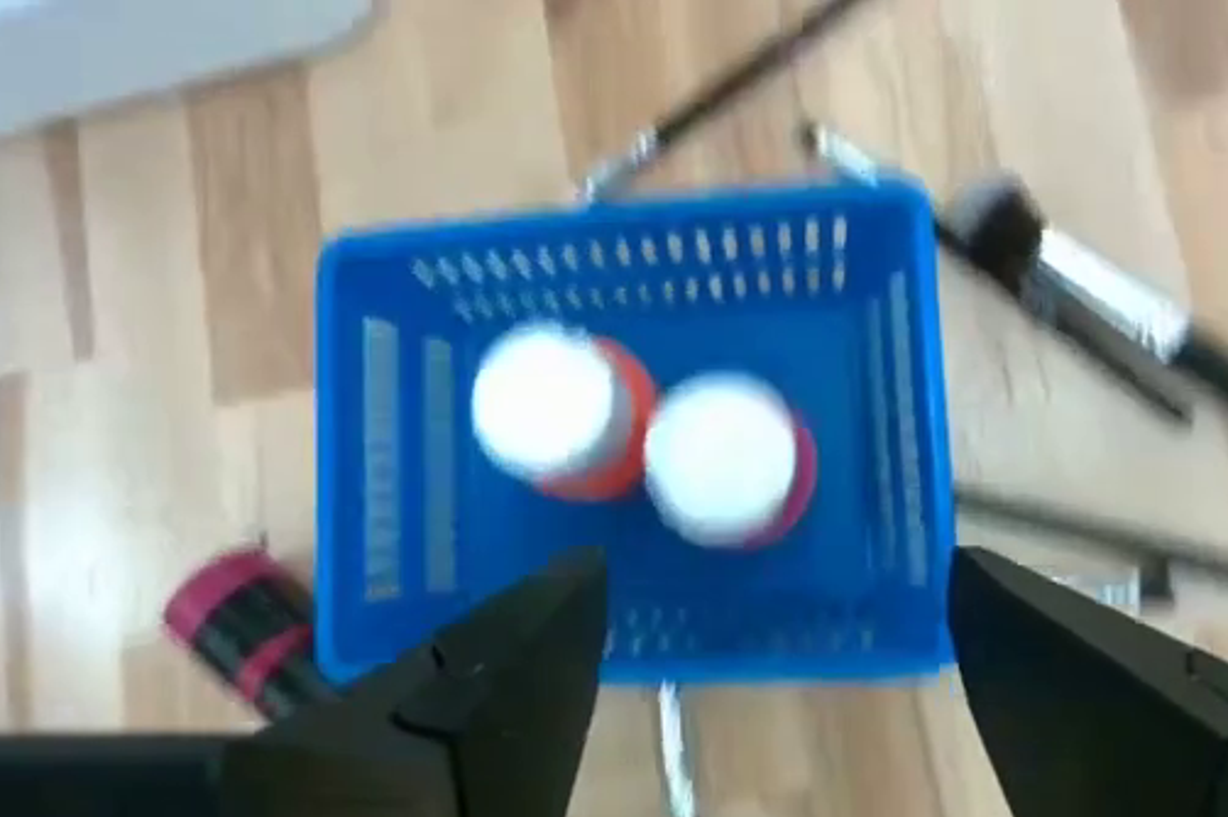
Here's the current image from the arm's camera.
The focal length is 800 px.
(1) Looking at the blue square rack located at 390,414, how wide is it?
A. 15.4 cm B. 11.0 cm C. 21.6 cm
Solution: A. 15.4 cm
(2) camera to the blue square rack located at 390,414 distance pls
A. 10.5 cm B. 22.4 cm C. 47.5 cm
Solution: B. 22.4 cm
